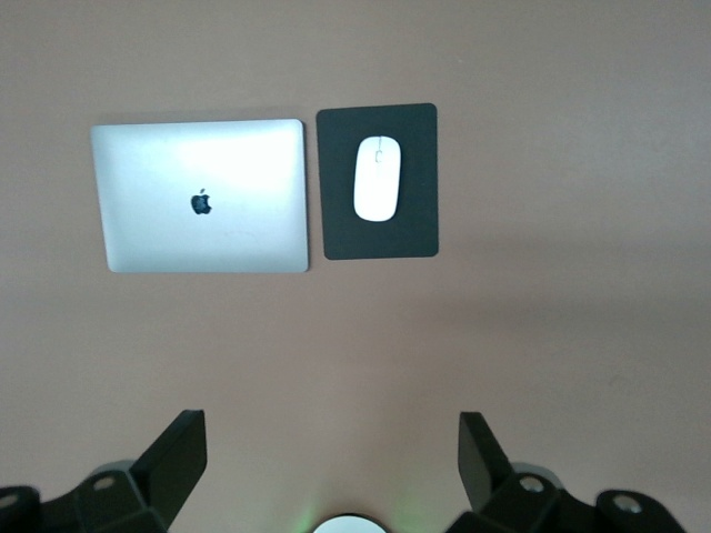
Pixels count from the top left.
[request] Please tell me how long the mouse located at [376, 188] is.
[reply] 11.5 centimetres.
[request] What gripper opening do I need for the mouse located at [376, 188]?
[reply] 6.0 centimetres.
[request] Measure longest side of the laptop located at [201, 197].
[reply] 30.5 centimetres.
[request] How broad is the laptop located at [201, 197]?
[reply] 21.2 centimetres.
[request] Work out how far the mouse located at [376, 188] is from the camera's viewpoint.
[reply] 58.4 centimetres.
